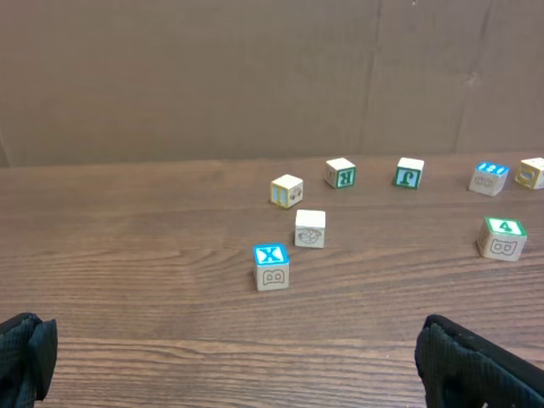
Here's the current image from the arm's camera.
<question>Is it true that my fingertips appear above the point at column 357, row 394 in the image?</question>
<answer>Yes.</answer>
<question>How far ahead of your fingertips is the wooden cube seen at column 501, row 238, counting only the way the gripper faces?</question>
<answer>Counting only the direction the gripper points, the wooden cube seen at column 501, row 238 is ahead of the jaw tips by 0.232 m.</answer>
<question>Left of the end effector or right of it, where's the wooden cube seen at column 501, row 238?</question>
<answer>With the gripper as reference, the wooden cube seen at column 501, row 238 sits to the right.</answer>
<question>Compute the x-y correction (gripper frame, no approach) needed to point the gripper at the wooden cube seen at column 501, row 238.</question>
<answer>In the gripper frame, pointing the fingers straight at the wooden cube seen at column 501, row 238 calls for a shift of 0.270 m to the right and 0.112 m down.</answer>
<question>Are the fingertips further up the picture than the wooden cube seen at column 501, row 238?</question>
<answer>No.</answer>
